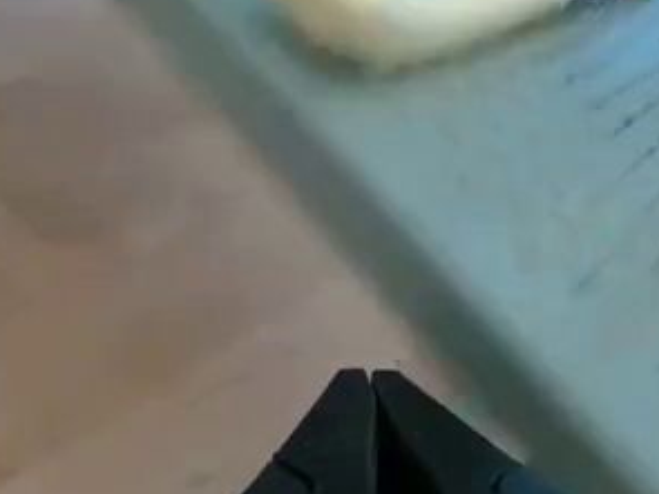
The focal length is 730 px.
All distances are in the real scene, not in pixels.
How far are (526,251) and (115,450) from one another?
159 mm

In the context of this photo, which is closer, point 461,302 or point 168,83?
point 461,302

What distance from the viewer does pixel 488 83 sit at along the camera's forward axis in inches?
5.24

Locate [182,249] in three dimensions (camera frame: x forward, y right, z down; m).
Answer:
(0.281, -0.058, 0.001)

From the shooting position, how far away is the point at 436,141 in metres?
0.11

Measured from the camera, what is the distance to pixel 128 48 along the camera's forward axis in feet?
1.11

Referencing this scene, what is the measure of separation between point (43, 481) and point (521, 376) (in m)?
0.16

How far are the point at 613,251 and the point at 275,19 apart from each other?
65 mm

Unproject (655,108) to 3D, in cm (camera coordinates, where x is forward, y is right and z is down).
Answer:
(17.1, 7.5, -3.2)

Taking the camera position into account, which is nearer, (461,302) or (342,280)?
(461,302)

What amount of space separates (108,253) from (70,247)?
14 millimetres

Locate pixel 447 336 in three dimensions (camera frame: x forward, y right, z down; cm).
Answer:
(9.7, 1.6, 1.2)

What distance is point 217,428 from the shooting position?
240 millimetres

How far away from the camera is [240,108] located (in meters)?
0.10

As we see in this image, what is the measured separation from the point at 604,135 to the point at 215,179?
199 mm

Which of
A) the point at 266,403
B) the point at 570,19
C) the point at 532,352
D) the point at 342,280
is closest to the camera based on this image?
the point at 532,352

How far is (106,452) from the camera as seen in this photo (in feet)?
0.71

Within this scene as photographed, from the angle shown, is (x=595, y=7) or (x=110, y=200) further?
(x=110, y=200)

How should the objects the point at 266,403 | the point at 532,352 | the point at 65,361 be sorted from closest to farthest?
the point at 532,352, the point at 65,361, the point at 266,403

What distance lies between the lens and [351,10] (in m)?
0.10

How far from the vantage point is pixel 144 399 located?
23.3 cm

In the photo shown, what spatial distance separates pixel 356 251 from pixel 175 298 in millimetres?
175

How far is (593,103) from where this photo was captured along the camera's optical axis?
0.15 metres
